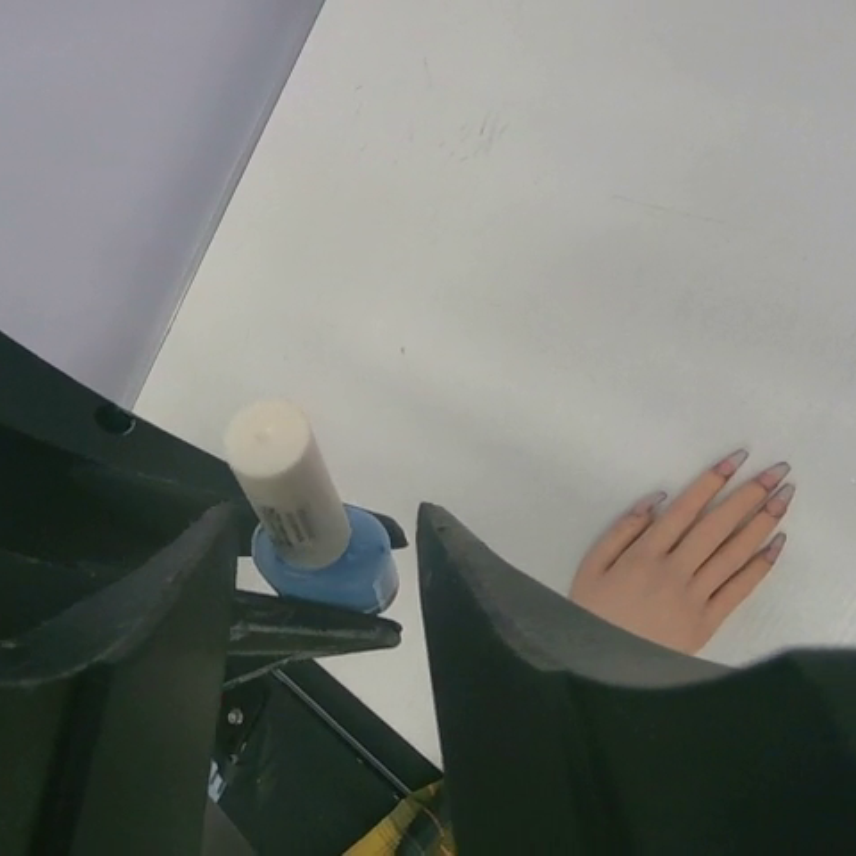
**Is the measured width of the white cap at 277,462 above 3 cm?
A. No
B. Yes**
A

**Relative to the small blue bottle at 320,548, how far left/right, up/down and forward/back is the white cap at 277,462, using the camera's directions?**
Left by 0.6 cm, up by 1.9 cm, back by 3.0 cm

